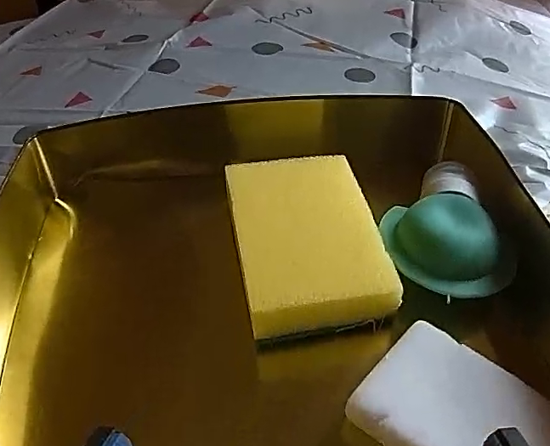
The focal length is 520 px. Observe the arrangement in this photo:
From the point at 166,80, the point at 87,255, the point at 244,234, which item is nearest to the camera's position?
the point at 244,234

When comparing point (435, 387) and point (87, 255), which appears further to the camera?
point (87, 255)

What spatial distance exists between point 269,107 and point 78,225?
13.8 cm

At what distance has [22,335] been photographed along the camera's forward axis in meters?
0.25

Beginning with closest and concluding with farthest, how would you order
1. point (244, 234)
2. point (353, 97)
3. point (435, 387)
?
point (435, 387) < point (244, 234) < point (353, 97)

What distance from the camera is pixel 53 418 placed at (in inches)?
8.37

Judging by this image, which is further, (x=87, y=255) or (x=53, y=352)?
(x=87, y=255)

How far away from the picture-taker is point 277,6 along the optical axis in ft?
1.85

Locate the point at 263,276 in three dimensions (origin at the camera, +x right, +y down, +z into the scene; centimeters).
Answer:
(-0.5, 2.4, 23.2)

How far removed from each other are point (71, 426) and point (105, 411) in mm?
18

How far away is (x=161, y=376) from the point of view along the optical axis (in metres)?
0.23

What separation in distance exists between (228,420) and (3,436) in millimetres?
108

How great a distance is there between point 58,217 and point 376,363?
0.21m

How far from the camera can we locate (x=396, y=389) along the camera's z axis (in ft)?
0.66

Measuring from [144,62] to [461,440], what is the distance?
431 mm

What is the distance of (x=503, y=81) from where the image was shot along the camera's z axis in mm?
477

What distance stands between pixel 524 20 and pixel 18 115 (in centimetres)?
60.3

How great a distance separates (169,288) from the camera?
269 mm

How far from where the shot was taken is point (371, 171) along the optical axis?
1.117 ft

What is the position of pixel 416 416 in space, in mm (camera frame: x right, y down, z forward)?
(56, 76, 192)

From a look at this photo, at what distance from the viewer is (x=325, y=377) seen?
22.8 cm

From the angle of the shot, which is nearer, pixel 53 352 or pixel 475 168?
pixel 53 352

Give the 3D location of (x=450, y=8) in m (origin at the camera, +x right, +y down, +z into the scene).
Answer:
(0.206, -0.267, 0.574)
